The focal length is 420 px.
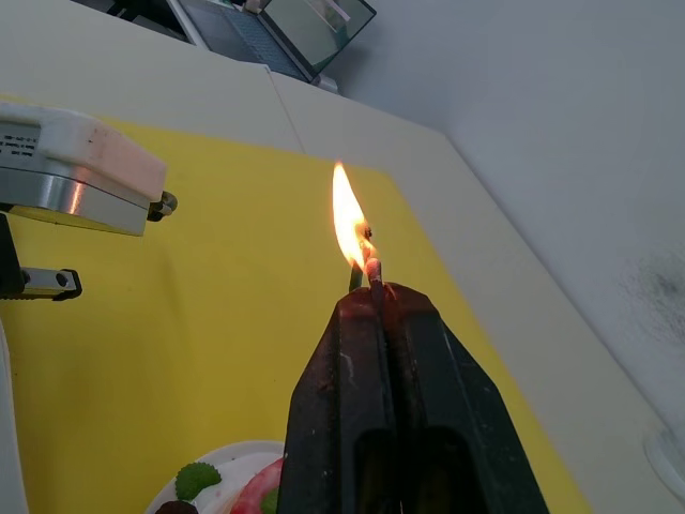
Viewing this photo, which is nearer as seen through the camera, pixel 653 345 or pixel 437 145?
pixel 653 345

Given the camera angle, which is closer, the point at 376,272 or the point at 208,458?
the point at 376,272

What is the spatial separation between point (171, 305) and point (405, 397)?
0.730ft

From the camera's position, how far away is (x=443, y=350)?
2.71 inches

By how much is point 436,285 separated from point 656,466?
0.32 meters

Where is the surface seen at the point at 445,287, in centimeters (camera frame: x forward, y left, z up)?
(44.1, -11.2, -3.3)

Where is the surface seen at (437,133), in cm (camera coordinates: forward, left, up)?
(83.9, -19.6, 24.7)

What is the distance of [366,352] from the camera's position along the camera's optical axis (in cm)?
6.8

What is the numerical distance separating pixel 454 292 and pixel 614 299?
0.31 meters

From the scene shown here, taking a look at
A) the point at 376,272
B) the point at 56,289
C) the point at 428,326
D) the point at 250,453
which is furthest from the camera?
the point at 250,453

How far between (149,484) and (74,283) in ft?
0.33

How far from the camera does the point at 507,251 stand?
0.62 meters

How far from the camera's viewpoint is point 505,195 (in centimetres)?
74.7

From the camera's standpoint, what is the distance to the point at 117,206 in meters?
0.13

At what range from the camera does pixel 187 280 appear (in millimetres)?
275

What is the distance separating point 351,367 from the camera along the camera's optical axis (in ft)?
0.21

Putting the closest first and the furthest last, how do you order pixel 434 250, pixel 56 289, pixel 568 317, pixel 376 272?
pixel 376 272 < pixel 56 289 < pixel 434 250 < pixel 568 317

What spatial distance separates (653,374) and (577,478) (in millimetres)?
283

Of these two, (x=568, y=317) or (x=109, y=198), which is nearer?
(x=109, y=198)

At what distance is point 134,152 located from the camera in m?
0.13

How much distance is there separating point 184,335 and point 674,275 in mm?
608

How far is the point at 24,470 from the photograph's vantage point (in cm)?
16.9

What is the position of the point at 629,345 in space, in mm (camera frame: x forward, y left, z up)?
(572, -404, -124)
